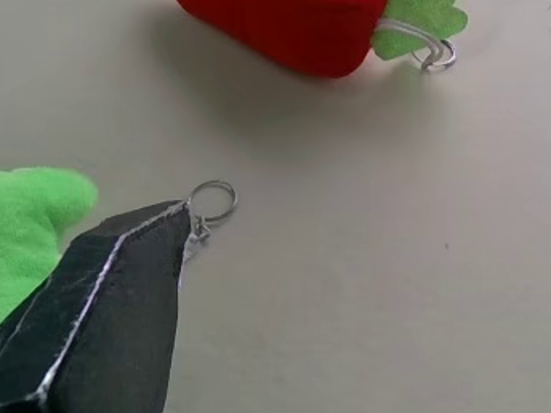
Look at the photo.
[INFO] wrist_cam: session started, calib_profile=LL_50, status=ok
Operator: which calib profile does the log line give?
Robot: LL_50
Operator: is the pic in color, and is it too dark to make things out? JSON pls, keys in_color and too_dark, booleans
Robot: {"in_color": true, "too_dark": false}
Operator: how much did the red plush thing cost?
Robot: Can't tell its price from the photo.
Operator: Please compute the straight-line distance between the surface at (462,84) and the point near (277,7).
Robot: About 0.073 m.
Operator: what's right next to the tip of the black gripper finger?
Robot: a metal ring
Operator: Checking: how far is the point near (277,7) from my camera right now?
Robot: About 0.219 m.
